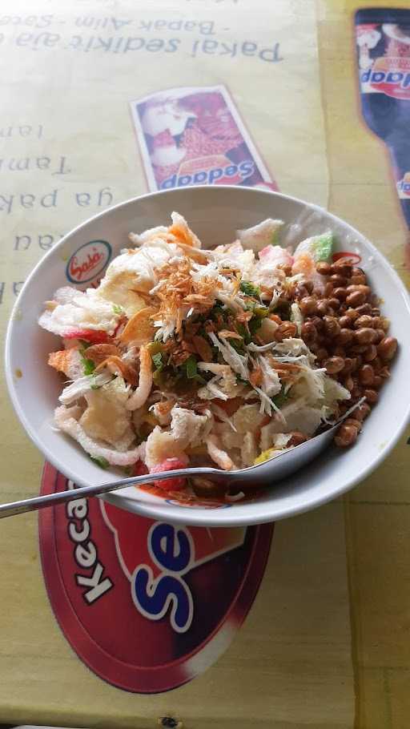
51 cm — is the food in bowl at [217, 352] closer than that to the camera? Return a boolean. true
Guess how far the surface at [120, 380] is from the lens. 29.4 cm, roughly.
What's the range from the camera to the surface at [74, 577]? Approximately 29.7 cm.
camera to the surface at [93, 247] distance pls Around 33.4 cm.
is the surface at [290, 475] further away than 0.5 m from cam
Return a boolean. false
